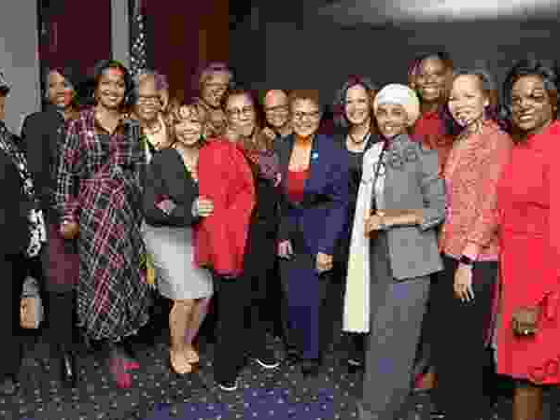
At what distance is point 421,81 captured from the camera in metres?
2.78

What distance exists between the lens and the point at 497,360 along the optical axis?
2168 millimetres

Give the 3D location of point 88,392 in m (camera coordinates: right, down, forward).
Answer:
(-0.93, 0.89, 2.77)

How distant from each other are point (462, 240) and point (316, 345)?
1.00 meters

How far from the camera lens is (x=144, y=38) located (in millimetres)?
4866

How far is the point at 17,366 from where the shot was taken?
281cm

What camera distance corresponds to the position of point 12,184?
261cm

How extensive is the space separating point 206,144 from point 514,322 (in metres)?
1.56

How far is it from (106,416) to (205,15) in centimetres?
345

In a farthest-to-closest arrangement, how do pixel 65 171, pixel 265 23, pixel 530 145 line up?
pixel 265 23, pixel 65 171, pixel 530 145

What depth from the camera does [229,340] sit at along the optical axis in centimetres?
276

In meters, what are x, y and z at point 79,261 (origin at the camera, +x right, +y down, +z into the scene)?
(-0.95, 0.25, 2.70)

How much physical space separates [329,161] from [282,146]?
11.2 inches

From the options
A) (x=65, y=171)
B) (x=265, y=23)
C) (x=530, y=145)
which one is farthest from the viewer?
(x=265, y=23)

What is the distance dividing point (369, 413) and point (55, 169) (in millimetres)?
1794

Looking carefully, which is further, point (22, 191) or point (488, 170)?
point (22, 191)

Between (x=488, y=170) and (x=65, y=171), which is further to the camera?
(x=65, y=171)

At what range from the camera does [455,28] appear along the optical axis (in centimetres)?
386

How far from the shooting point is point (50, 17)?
176 inches

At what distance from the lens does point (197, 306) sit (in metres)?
2.89

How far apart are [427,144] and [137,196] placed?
1373 mm

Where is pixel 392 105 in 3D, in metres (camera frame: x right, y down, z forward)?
(0.45, -0.42, 2.30)

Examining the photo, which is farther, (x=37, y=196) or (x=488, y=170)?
(x=37, y=196)
